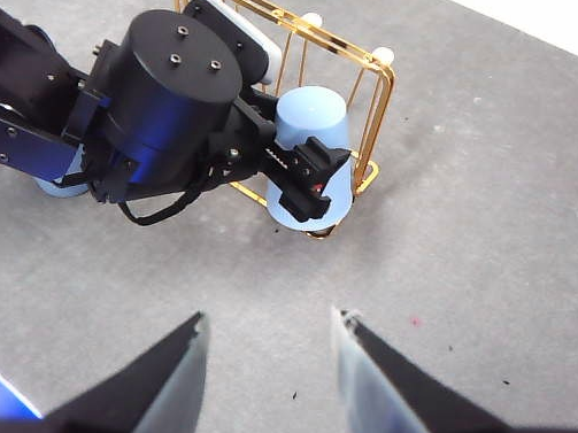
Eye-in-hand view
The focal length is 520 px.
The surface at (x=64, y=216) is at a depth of 49.5 cm.
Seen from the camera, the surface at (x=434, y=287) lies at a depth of 49.9 cm.
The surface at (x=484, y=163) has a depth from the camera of 60.3 cm.
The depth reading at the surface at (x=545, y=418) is 43.7 cm.
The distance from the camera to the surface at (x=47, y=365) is 41.3 cm.
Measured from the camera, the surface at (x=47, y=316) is 43.6 cm away.
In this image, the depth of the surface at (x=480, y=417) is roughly 8.4 cm.
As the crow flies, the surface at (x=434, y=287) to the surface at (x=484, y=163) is 18.7 cm.
